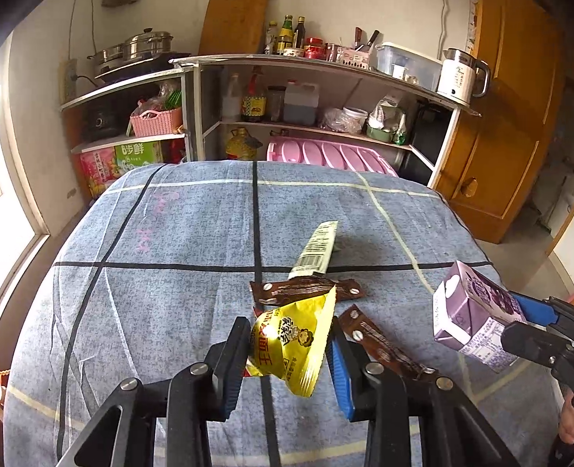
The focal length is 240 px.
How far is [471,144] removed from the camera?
884 millimetres

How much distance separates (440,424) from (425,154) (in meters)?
1.27

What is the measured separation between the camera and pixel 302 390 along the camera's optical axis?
0.09m

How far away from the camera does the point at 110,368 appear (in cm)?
11.9

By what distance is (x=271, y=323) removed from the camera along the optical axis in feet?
0.35

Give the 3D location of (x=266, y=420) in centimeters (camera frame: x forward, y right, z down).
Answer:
(11.5, -1.3, 11.5)

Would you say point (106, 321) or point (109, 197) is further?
point (109, 197)

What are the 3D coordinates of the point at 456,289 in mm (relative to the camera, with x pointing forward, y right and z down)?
(113, 100, 30)

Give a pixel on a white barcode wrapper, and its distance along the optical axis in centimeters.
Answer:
(315, 251), 21.5 centimeters

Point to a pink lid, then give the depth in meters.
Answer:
(329, 157), 0.959 meters

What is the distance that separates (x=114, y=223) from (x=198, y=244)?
0.13 meters

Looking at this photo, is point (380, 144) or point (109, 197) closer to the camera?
point (109, 197)

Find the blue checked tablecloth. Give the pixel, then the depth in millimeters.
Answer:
[174,237], 233 millimeters

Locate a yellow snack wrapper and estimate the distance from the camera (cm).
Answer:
[291,345], 9.7 cm

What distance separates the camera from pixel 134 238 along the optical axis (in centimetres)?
22.7

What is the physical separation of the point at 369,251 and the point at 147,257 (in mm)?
229

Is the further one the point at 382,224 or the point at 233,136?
the point at 233,136

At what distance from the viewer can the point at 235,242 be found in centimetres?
23.6

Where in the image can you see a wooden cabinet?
[501,116]

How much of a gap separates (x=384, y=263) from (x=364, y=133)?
1070mm

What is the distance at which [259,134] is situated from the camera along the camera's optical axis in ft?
3.82

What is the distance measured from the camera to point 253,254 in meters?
0.23
